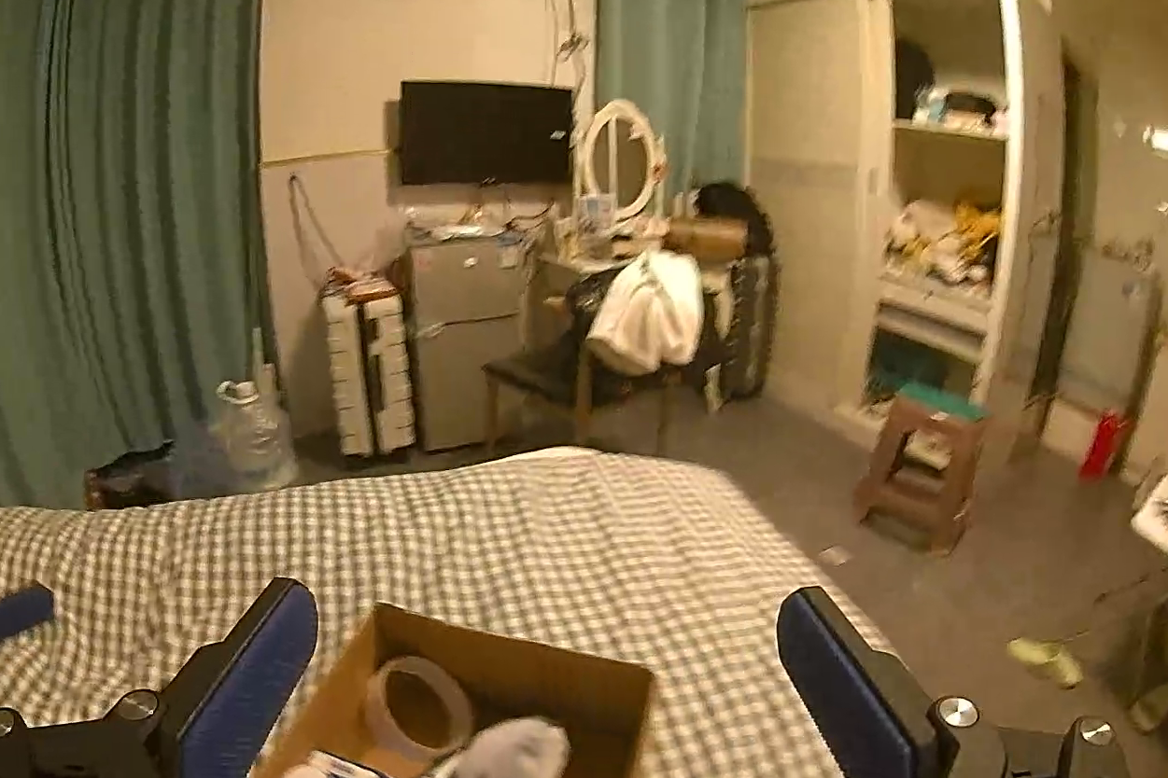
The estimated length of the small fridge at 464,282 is 2.6 ft.
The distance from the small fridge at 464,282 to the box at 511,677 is 5.9 ft.
